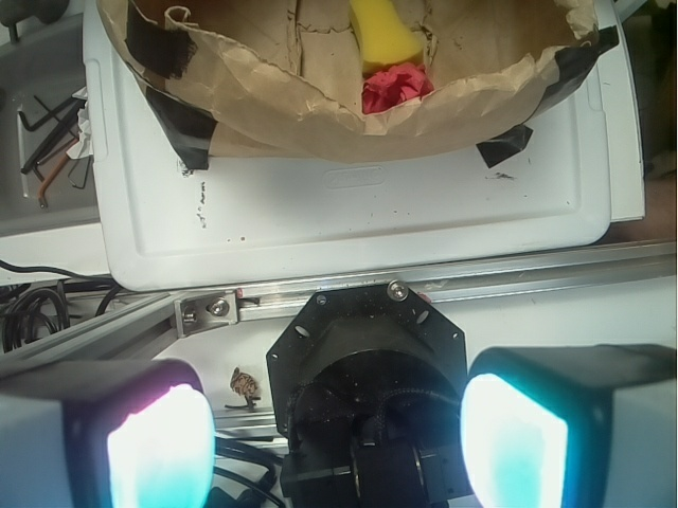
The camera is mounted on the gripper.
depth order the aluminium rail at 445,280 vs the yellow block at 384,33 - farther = The aluminium rail.
